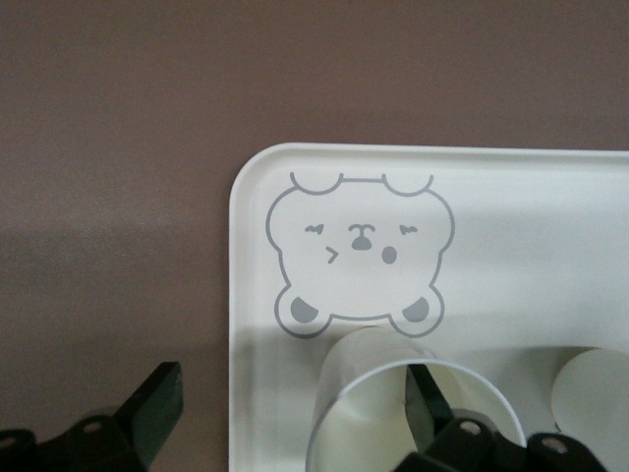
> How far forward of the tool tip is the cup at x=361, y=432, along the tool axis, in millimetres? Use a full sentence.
The approach depth from the fingertips to the cup at x=361, y=432 is about 39mm.
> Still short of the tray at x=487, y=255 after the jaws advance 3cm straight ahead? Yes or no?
yes
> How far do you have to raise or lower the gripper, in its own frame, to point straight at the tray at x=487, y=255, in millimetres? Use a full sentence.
The gripper's vertical error to the tray at x=487, y=255, expressed in its own frame, is 50mm up.
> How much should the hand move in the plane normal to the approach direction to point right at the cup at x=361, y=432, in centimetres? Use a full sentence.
Aligning the claw with the cup at x=361, y=432 in gripper coordinates takes 3.4cm to the right and 4.6cm down.
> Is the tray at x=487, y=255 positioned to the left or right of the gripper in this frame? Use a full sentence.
To line up with the tray at x=487, y=255, the gripper must shift right.
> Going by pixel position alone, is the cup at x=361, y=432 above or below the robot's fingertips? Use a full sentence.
In the photo, the cup at x=361, y=432 is below the robot's fingertips.
